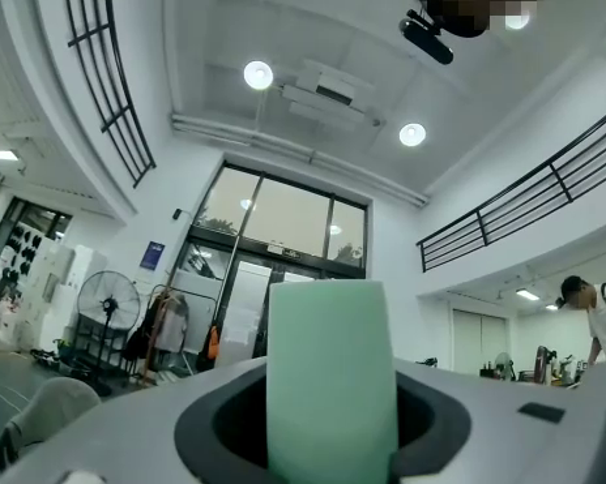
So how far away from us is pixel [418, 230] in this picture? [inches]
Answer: 170.4
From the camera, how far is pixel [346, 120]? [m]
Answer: 3.468
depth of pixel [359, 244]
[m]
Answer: 4.173
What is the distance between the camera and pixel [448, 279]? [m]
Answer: 2.939
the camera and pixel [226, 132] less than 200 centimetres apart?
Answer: no
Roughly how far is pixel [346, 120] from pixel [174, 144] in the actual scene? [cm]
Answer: 355.6
